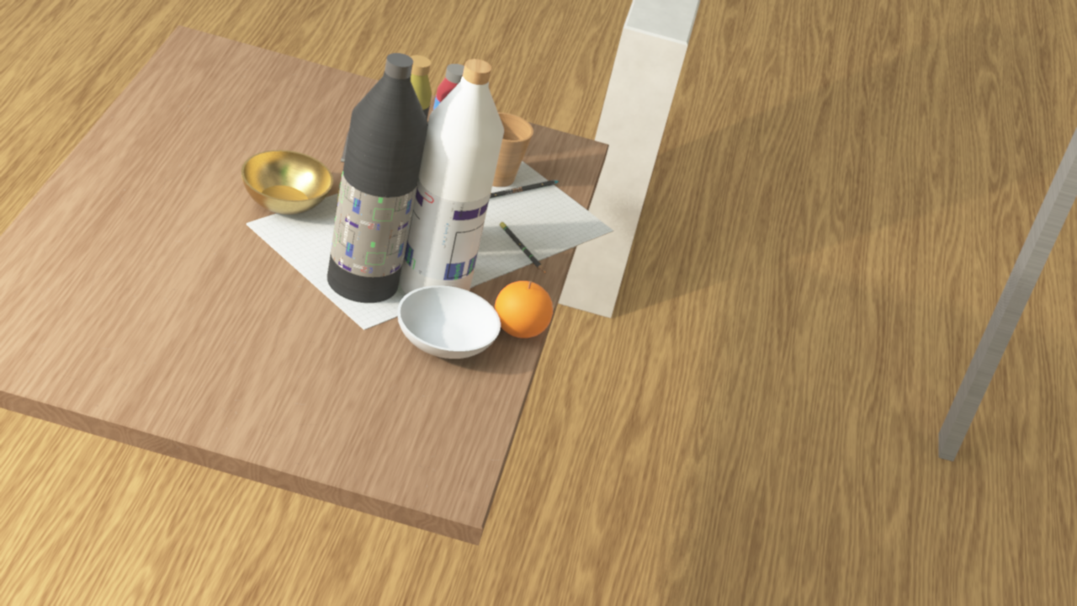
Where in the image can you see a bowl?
[286,181]

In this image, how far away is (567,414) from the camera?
3.337 m

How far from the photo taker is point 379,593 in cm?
287.3

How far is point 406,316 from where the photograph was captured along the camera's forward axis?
2023mm

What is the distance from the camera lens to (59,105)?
3.839 metres

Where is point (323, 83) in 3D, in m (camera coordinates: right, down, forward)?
(-0.306, -0.312, 2.436)

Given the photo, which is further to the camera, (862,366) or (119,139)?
(862,366)

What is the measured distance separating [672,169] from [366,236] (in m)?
2.224

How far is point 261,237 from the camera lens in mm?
2118

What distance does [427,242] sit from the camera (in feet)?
6.644

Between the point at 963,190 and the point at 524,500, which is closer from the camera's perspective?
the point at 524,500

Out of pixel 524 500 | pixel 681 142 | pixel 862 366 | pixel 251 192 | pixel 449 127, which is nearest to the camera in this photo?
pixel 449 127

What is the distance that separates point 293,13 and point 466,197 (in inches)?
99.92

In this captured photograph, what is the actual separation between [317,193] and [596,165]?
1.402 ft

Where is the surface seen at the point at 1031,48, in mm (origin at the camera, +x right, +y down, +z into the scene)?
(1468, -757, 5091)

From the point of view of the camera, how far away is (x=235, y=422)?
1.845 m

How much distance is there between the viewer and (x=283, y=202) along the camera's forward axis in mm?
2117

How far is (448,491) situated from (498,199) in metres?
0.572
